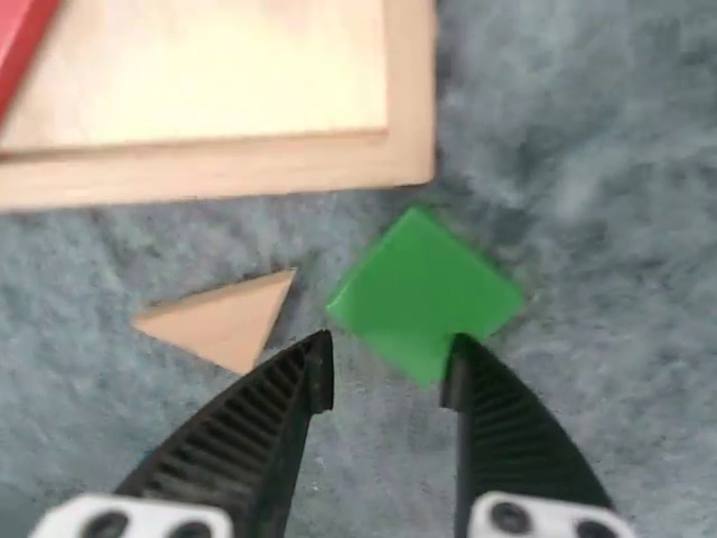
In this image, the depth of the mat at <627, 168> is roughly 11.7 centimetres.
Measured from the camera, the spot at pixel <645, 76> is 10.9 centimetres away.
From where the picture was taken, the tan triangle at <221, 319> is about 12.8 centimetres away.
The estimated distance from the green square at <425, 294> to the tray at <411, 101> is 4.5 centimetres.
The distance from the spot at pixel <213, 410> to the tan triangle at <221, 319> is 3.9 centimetres.
The mat at <627, 168> lies at a distance from the spot at pixel <672, 306> of about 4.1 centimetres.
From the viewpoint of this photo, the green square at <425, 294> is 12.3 centimetres away.
Out of the tray at <411, 101> and the spot at pixel <611, 246>, closest to the camera is the tray at <411, 101>.
